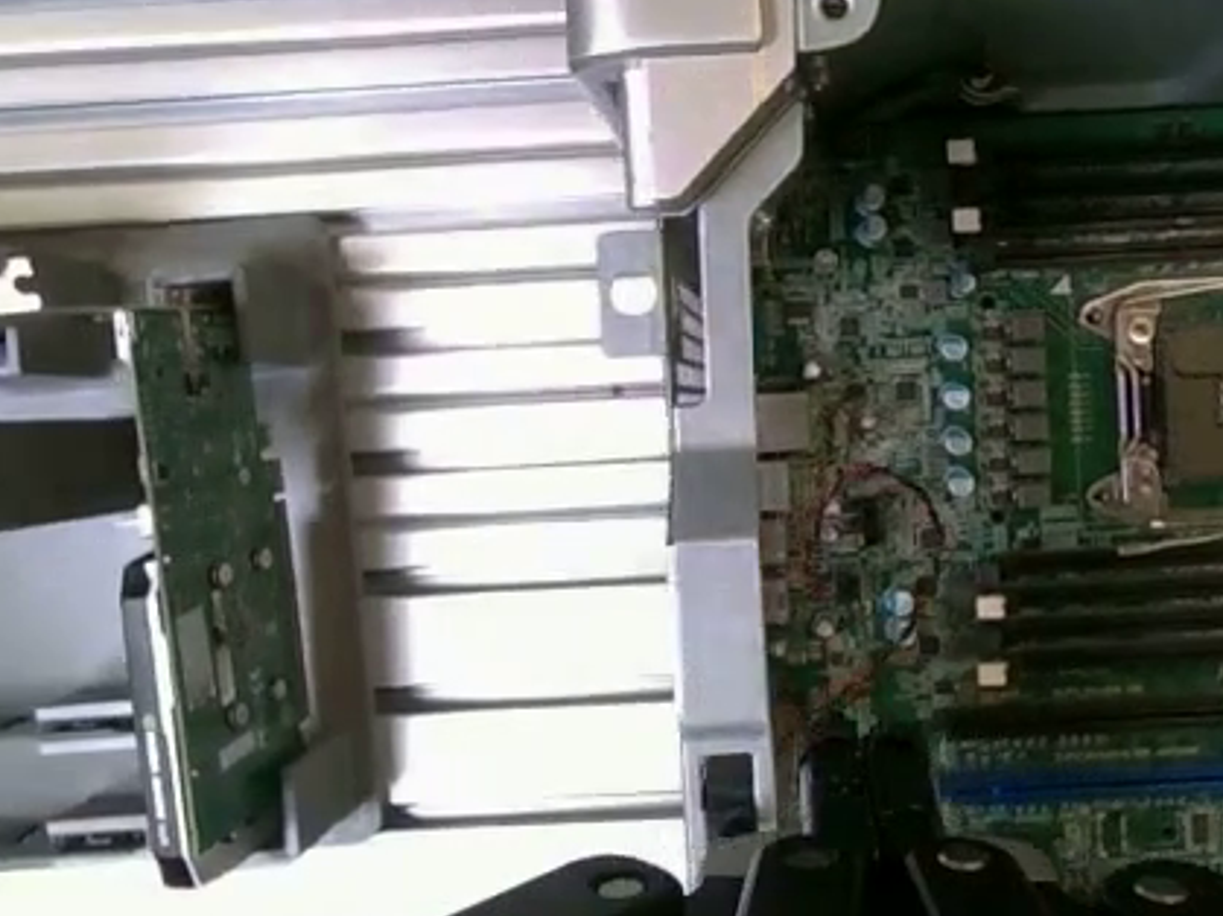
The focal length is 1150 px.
| real length of the green expansion card seen at (214, 640) | 15.9 centimetres |
| camera-to-green expansion card seen at (214, 640) distance | 31.5 centimetres |
